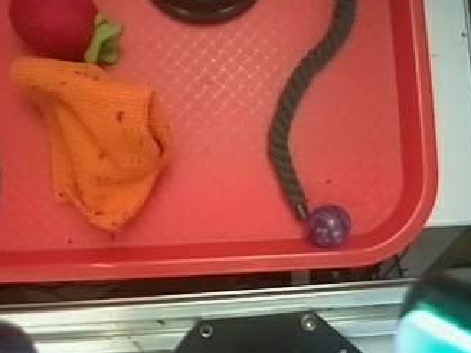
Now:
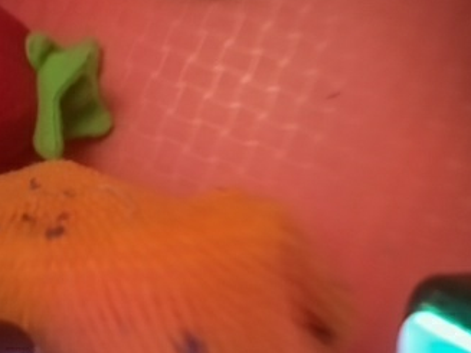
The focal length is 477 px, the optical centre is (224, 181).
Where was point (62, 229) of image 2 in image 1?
[96, 78]
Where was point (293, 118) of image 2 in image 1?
[190, 85]
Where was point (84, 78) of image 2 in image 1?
[112, 37]
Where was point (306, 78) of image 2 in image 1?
[201, 71]
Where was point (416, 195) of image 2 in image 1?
[227, 132]
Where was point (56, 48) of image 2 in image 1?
[106, 22]
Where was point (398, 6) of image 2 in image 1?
[250, 55]
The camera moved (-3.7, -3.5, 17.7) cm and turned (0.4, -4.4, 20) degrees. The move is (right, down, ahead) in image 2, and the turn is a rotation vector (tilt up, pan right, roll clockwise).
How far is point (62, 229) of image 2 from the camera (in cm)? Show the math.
Same point in image 1: (96, 78)
Lens distortion: small
Corrected for the turn = (96, 78) rotated by (-0.4, 4.4, -20) degrees = (108, 126)
Parallax in y = 126 - 229 = -103 px
Pixels from centre = 126 - 181 = -55 px
Depth = (focal length * move down - pixels from centre * move ahead) / parallax = (477 * (-3.5) - (-55) * 17.7) / (-103) = (-1669.5 - (-973.5)) / (-103) = -696 / (-103) = 6.8 cm
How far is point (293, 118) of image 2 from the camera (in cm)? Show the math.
Same point in image 1: (190, 85)
Lens distortion: small
Corrected for the turn = (190, 85) rotated by (-0.4, 4.4, -20) degrees = (196, 100)
Parallax in x = 196 - 293 = -97 px
Pixels from centre = 196 - 224 = -28 px
Depth = (focal length * move right - pixels from centre * move ahead) / parallax = (477 * (-3.7) - (-28) * 17.7) / (-97) = (-1764.9 - (-495.6)) / (-97) = -1269.3 / (-97) = 13.1 cm
